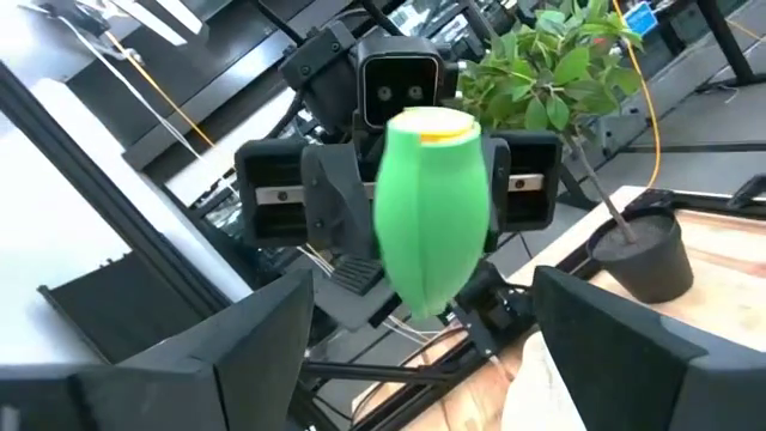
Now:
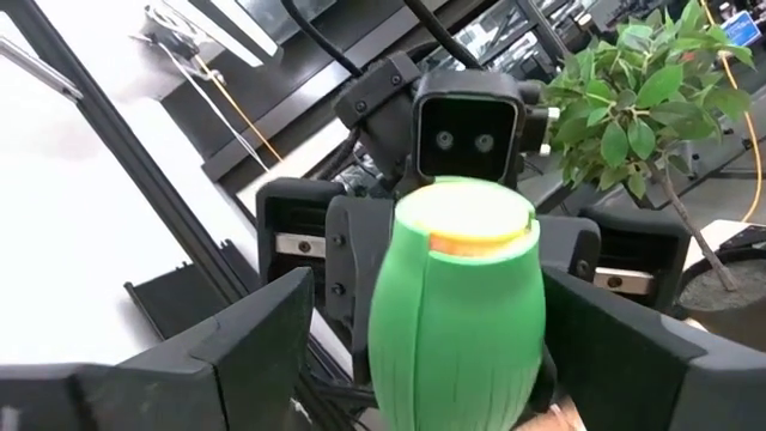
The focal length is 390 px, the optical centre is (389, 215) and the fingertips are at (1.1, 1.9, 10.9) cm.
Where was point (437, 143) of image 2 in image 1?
[379, 96]
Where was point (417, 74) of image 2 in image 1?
[353, 42]
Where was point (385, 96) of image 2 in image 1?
[326, 61]
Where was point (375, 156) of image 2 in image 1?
[319, 115]
